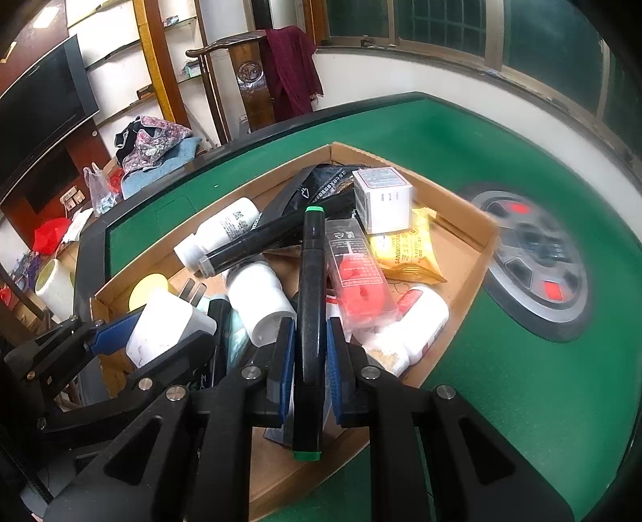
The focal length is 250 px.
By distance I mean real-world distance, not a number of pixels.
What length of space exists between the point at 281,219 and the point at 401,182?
8.9cm

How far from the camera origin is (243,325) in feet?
0.48

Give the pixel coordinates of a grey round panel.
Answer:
(537, 265)

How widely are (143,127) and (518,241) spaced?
1.64 m

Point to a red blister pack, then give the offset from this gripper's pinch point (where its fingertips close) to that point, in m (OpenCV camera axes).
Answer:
[356, 277], offset (0.026, -0.030, 0.010)

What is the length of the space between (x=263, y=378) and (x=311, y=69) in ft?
3.80

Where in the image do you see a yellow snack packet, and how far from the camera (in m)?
[405, 249], 0.163 m

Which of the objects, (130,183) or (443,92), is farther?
(130,183)

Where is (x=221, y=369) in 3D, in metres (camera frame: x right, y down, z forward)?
(-0.051, 0.059, 0.128)

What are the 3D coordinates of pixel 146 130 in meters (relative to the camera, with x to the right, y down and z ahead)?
(-0.946, -0.784, 1.046)

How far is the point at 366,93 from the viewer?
129.7 cm

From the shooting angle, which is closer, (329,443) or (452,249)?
(329,443)

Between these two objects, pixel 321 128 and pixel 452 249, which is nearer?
pixel 452 249

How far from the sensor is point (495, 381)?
0.12m

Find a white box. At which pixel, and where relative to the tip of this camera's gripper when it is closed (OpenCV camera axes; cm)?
(380, 199), offset (4.7, -8.2, 3.1)

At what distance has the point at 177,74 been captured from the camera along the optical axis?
117.0 centimetres

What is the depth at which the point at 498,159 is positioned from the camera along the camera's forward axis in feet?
0.98

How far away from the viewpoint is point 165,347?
0.10 metres

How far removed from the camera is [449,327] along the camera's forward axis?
131mm

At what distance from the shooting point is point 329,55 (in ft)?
4.19

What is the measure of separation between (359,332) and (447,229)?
14.1cm
